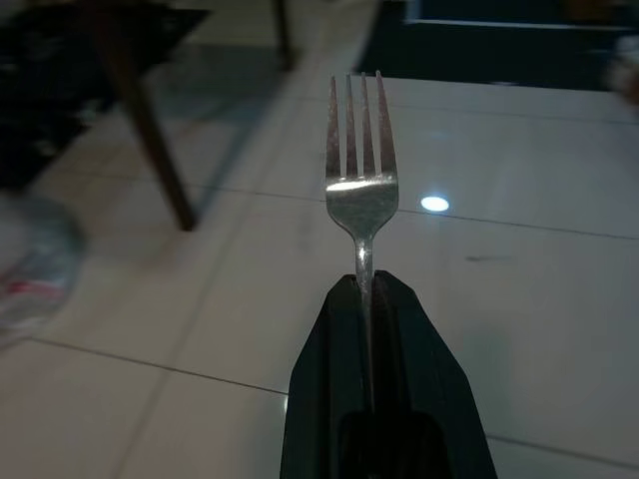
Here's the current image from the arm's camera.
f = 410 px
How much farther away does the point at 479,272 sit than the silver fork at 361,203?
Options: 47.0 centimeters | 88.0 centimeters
88.0 centimeters

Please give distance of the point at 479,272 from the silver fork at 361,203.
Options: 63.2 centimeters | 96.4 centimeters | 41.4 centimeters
96.4 centimeters

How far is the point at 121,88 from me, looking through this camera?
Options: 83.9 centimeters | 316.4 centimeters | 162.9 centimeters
83.9 centimeters

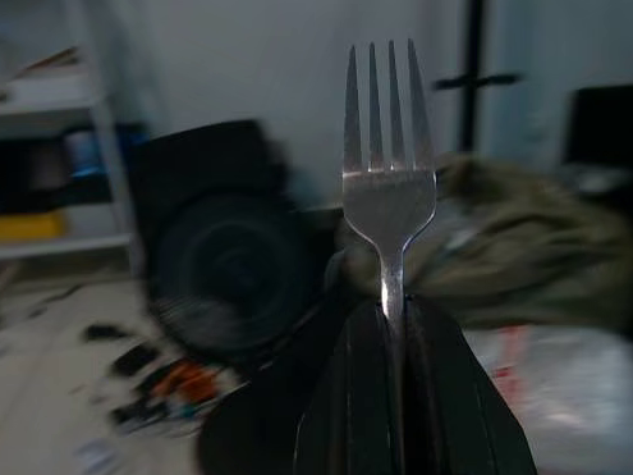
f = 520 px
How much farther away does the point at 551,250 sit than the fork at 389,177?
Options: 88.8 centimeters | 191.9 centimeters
88.8 centimeters

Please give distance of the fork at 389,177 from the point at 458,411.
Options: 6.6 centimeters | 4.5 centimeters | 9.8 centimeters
6.6 centimeters

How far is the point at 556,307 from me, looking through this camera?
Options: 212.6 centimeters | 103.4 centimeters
103.4 centimeters

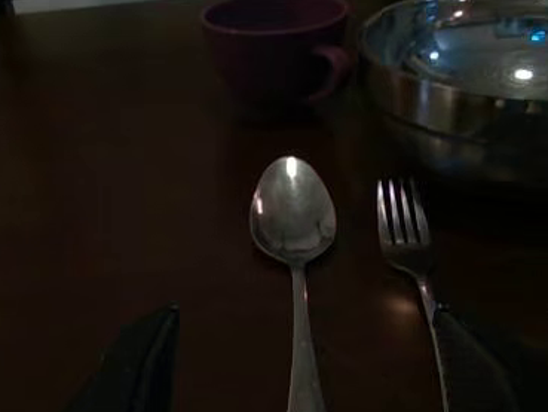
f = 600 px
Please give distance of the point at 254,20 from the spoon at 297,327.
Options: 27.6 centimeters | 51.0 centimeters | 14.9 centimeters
27.6 centimeters

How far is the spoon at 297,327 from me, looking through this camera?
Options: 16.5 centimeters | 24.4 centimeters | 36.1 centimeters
24.4 centimeters

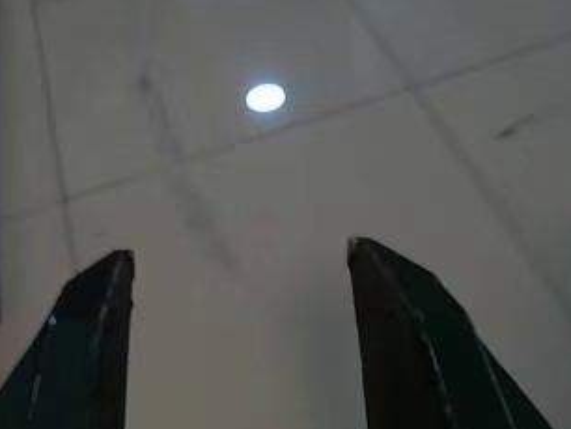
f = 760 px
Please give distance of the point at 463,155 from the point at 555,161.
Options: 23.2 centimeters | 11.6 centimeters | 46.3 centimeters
11.6 centimeters

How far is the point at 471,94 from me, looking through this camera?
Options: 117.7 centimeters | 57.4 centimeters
117.7 centimeters

